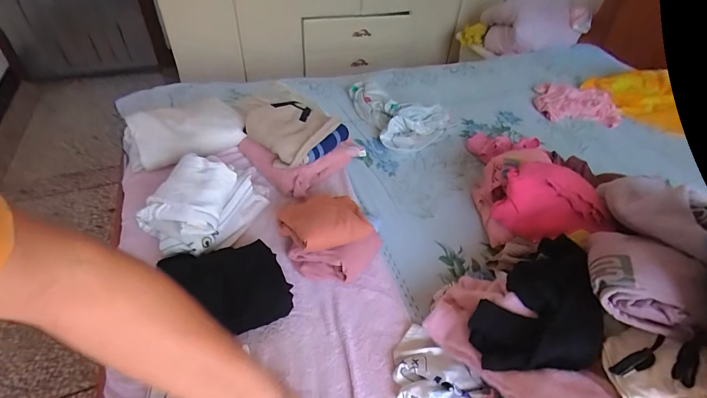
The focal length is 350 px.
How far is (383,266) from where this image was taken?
2.714 ft

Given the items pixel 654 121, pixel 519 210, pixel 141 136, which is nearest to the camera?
pixel 519 210

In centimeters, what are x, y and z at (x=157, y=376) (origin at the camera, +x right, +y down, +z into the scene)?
(-17.2, 15.6, 31.1)

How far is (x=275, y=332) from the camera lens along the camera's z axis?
2.267 feet

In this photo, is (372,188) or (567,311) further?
(372,188)

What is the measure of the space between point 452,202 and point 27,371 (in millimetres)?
1433

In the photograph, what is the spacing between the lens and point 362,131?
4.284 ft

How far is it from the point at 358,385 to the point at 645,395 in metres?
0.446

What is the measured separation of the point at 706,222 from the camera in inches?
25.68

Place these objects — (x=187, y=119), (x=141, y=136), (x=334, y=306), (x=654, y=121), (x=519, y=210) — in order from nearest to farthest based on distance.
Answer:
(x=334, y=306), (x=519, y=210), (x=141, y=136), (x=187, y=119), (x=654, y=121)

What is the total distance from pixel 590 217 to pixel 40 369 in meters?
1.660

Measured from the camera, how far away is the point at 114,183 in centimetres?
179.9

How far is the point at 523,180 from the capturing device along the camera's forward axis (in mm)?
827

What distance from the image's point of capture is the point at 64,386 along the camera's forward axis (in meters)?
1.097

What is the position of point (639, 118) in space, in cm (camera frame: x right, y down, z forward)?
(119.5, -33.5, 148.2)

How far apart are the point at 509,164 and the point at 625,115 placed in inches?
38.27

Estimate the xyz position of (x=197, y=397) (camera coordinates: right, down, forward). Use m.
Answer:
(-0.141, 0.180, 0.320)

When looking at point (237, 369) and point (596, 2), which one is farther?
point (596, 2)

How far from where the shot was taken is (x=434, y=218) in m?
0.941

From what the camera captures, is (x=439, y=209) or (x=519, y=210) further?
(x=439, y=209)

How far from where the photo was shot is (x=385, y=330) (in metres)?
0.718

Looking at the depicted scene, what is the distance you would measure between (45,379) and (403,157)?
1339mm

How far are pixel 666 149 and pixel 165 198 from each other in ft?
5.469
